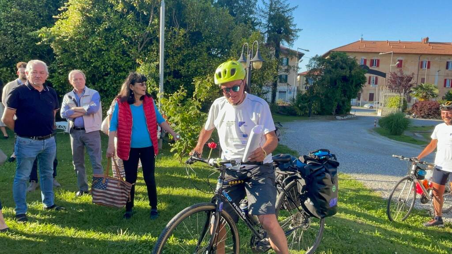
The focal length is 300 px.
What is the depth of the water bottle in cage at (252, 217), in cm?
279.7
